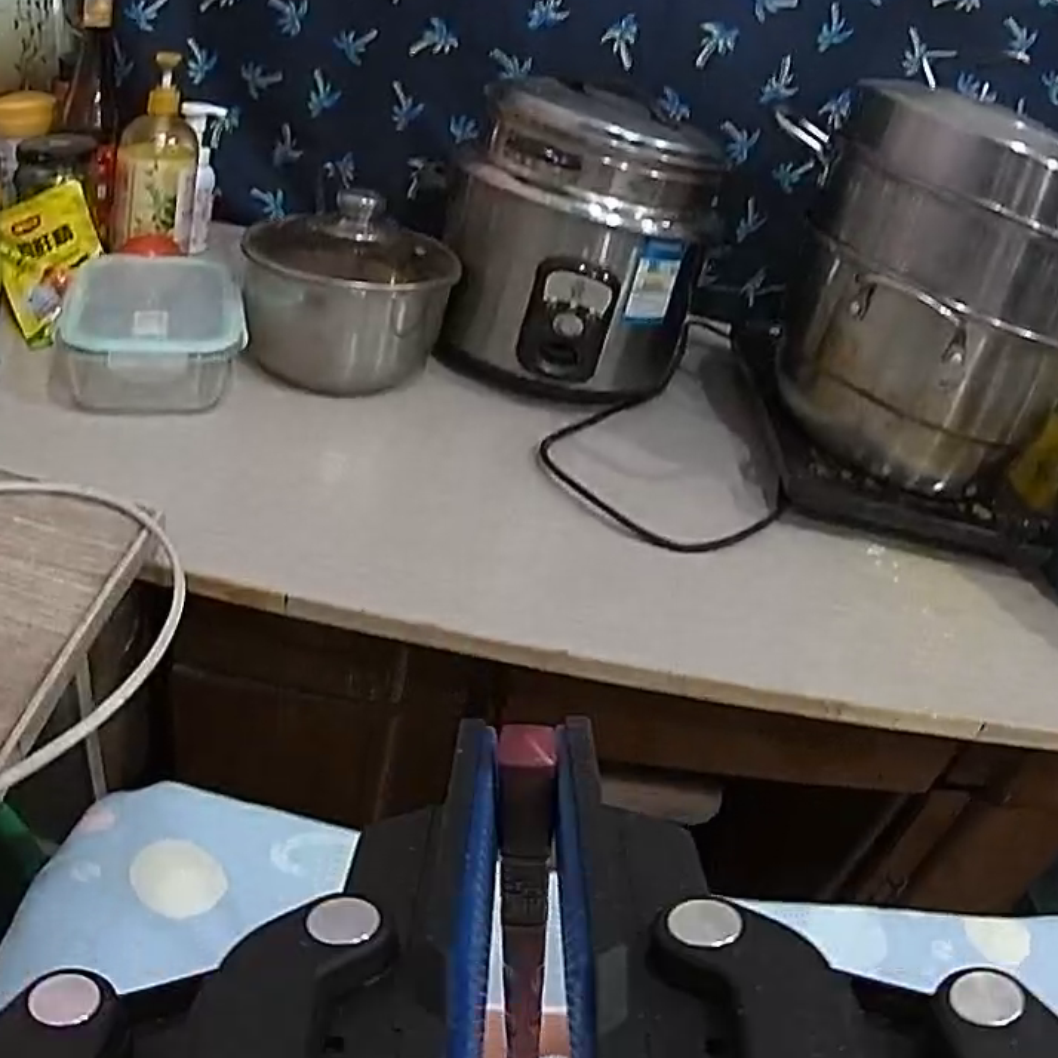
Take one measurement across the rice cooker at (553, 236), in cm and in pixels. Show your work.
Actual size ≈ 22.7 cm
Opposite edges: (448, 219), (702, 262)
Apparent size = √((702 − 448)² + (262 − 219)²) = 258 px
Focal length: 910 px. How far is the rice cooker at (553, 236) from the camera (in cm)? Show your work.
Depth = focal length × actual size ÷ apparent size = 910 × 22.7 ÷ 258 = 80.1 cm
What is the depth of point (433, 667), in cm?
72.3
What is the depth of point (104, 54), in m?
0.77
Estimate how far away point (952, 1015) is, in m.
0.06
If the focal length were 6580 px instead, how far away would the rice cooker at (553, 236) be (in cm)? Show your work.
Depth = focal length × actual size ÷ apparent size = 6580 × 22.7 ÷ 258 = 578.9 cm
